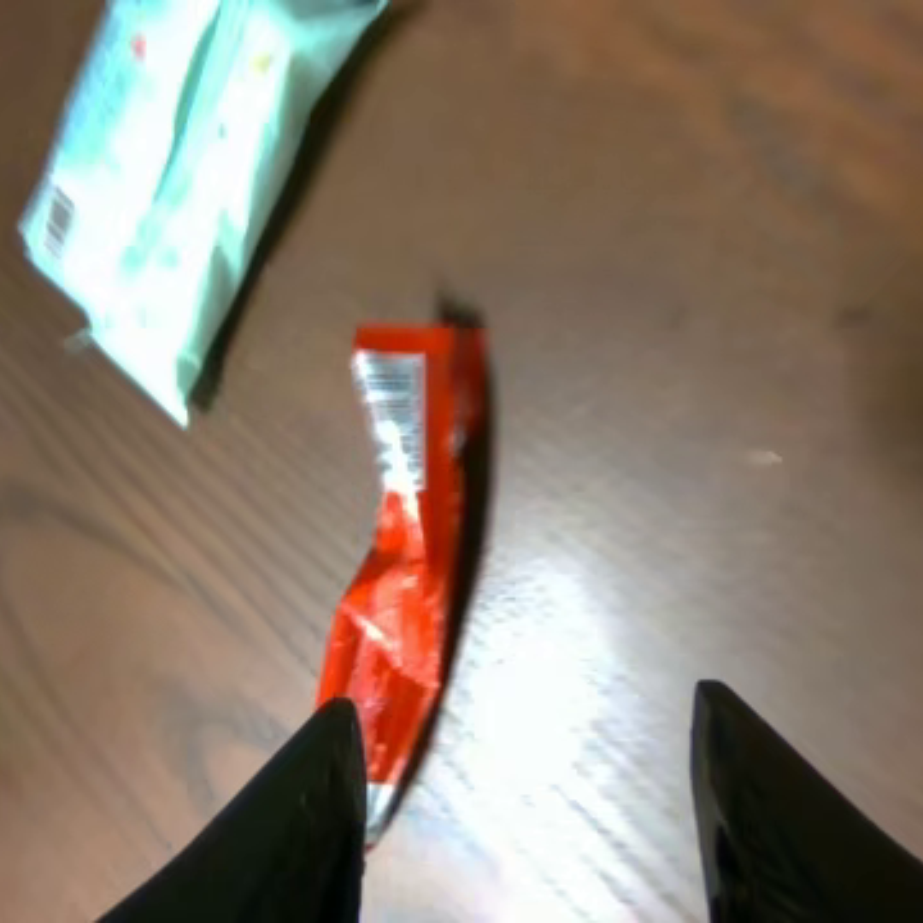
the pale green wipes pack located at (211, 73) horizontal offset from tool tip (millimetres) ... 76 to the left
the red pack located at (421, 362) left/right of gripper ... left
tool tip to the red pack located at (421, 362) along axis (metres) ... 0.119
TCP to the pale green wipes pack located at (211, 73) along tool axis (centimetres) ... 15.8
